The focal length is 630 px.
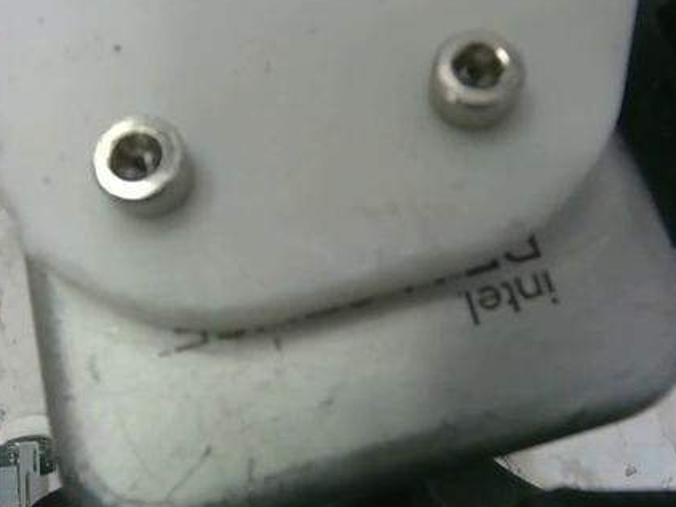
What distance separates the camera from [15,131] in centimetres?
4.1

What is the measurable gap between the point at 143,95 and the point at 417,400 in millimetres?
26

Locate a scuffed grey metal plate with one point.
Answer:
[357, 408]

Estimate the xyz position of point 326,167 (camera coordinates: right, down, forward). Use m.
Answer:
(-0.001, -0.005, 0.039)

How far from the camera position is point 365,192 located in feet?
0.126

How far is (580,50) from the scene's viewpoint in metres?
0.040

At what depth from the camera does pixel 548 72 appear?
0.039 metres

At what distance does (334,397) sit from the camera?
39 mm

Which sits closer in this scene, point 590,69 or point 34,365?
point 590,69

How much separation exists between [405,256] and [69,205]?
2.1 cm

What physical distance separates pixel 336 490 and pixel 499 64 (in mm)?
28

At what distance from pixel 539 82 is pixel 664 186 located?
0.54 inches

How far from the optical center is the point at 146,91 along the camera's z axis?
0.040 metres

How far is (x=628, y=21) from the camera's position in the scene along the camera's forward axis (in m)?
0.041

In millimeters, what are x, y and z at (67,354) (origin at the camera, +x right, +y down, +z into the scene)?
(-17, 6, 40)

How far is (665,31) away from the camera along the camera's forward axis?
45mm
